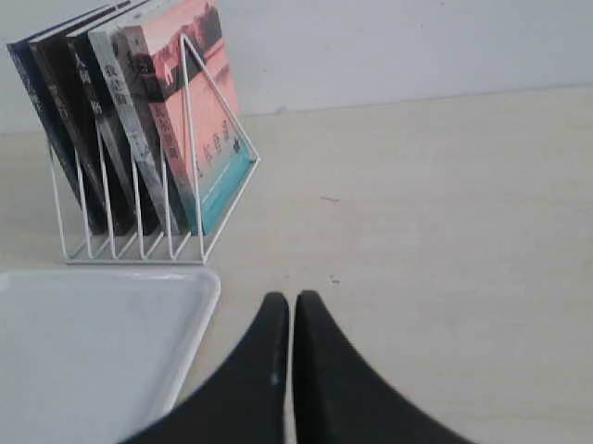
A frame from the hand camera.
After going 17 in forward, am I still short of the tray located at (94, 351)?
no
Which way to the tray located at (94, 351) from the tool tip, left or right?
left
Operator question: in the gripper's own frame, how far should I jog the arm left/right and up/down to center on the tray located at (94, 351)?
left: 6.2 in, down: 6.7 in
